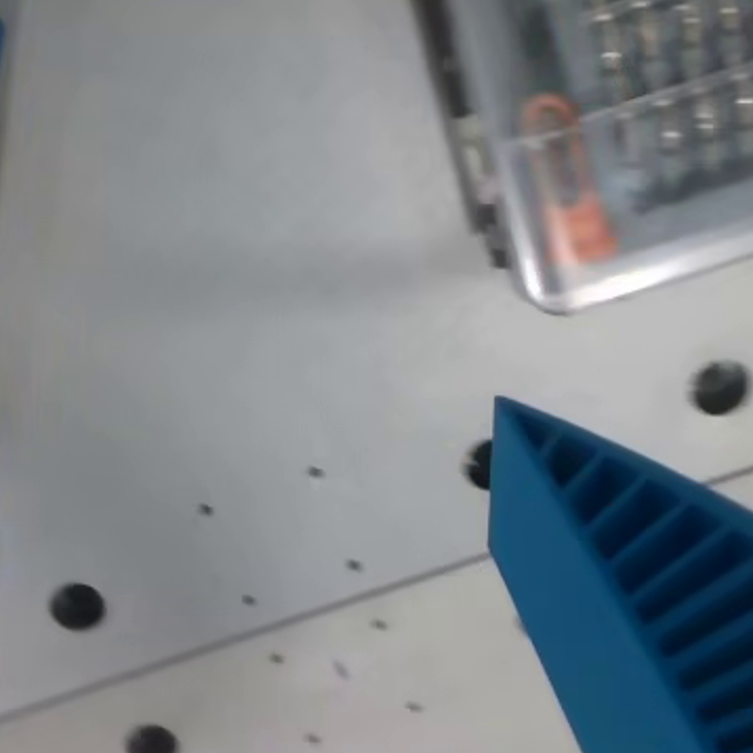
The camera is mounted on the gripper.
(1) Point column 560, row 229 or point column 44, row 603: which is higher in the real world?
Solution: point column 560, row 229
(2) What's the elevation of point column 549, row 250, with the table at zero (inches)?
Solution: 0.8 inches
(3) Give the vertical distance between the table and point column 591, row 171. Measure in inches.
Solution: 0.8 inches
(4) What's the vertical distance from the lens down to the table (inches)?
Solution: 13.7 inches
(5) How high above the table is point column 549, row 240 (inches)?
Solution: 0.8 inches
